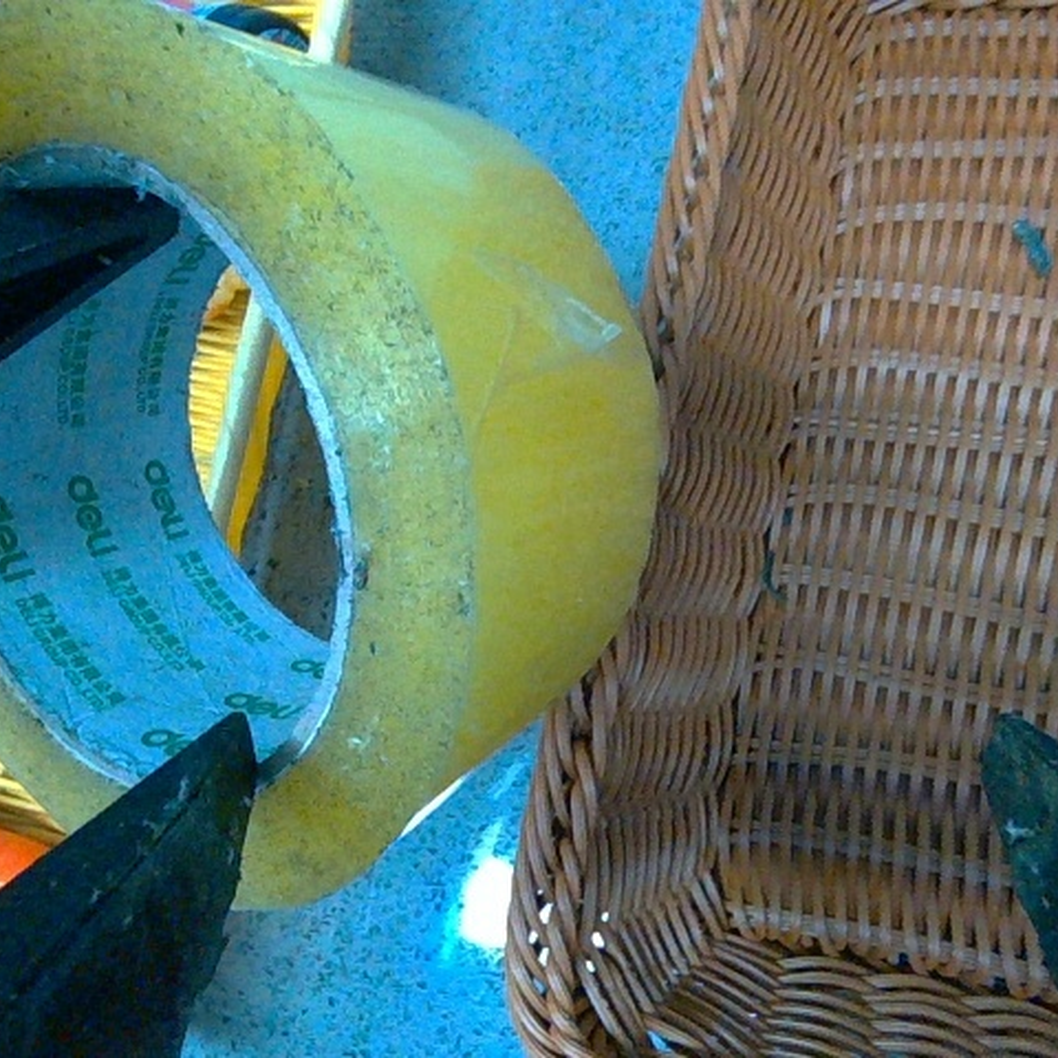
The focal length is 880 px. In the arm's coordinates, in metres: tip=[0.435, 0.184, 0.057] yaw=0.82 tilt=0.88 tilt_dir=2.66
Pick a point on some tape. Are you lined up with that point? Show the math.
Tape: pixel (466, 422)
Where the gripper would land if lowered straight down: (719, 789)
Error right in the image: about -0.006 m
Error up in the image: about 0.027 m
Image right, in the arm's axes = (cos(yaw), sin(yaw)) = (cos(0.82), sin(0.82)) = (0.682, 0.731)
Image up, in the arm's axes = (-sin(yaw), cos(yaw)) = (-0.731, 0.682)
Move = error right * image right + error up * image up = -0.006 * (0.682, 0.731) + 0.027 * (-0.731, 0.682) = (-0.024, 0.014) m
Target = tip + move = (0.435, 0.184) + (-0.024, 0.014) = (0.411, 0.198) m
Distance to move = sqrt((-0.024)^2 + 0.014^2) = 0.028 m
Lined up (within 0.02 m)? 0.028 >= 0.02, so no
